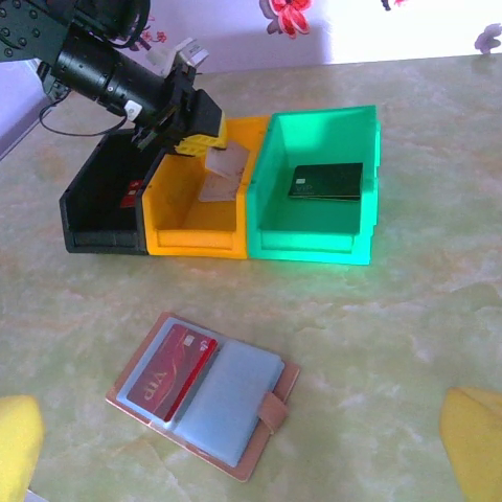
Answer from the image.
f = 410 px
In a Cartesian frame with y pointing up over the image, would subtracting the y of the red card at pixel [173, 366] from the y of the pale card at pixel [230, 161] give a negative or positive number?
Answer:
positive
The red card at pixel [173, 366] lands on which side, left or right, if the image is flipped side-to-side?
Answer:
right
